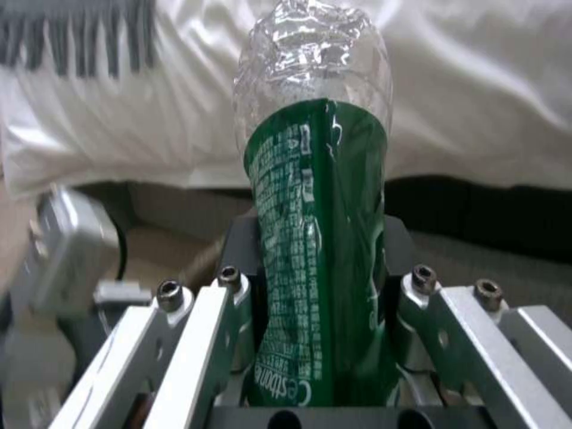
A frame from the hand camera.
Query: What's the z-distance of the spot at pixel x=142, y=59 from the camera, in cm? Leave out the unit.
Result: 35.1
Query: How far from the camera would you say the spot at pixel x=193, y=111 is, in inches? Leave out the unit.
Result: 13.7
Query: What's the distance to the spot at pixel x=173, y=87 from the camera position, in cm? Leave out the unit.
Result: 34.7
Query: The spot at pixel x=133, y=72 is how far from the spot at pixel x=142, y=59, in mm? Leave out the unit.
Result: 18
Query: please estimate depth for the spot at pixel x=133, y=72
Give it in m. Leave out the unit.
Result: 0.357
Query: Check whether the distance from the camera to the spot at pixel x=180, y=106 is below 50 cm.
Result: yes
